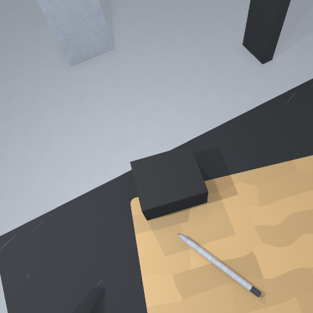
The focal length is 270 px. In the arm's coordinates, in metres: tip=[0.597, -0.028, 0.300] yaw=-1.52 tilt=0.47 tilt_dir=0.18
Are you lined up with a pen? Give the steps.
Pen: at (221, 266)
Spot straight below the gripper: (201, 307)
Error right in the image ~ 0.032 m
Error up in the image ~ 0.052 m
Image right, in the arm's axes = (cos(yaw), sin(yaw)) = (cos(-1.52), sin(-1.52)) = (0.051, -0.999)
Image up, in the arm's axes = (-sin(yaw), cos(yaw)) = (0.999, 0.051)
Move = error right * image right + error up * image up = 0.032 * (0.051, -0.999) + 0.052 * (0.999, 0.051) = (0.054, -0.029) m
Goal = tip + move = (0.597, -0.028) + (0.054, -0.029) = (0.651, -0.057) m
Distance to move = sqrt(0.054**2 + (-0.029)**2) = 0.061 m
Lined up (within 0.02 m)? 0.061 >= 0.02, so no
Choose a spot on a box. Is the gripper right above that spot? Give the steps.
Box: at (169, 182)
Spot straight below the gripper: (201, 307)
Error right in the image ~ -0.041 m
Error up in the image ~ 0.168 m
Image right, in the arm's axes = (cos(yaw), sin(yaw)) = (cos(-1.52), sin(-1.52)) = (0.051, -0.999)
Image up, in the arm's axes = (-sin(yaw), cos(yaw)) = (0.999, 0.051)
Move = error right * image right + error up * image up = -0.041 * (0.051, -0.999) + 0.168 * (0.999, 0.051) = (0.166, 0.050) m
Goal = tip + move = (0.597, -0.028) + (0.166, 0.050) = (0.763, 0.022) m
Distance to move = sqrt(0.166**2 + 0.050**2) = 0.173 m
Lined up (within 0.02 m)? 0.173 >= 0.02, so no
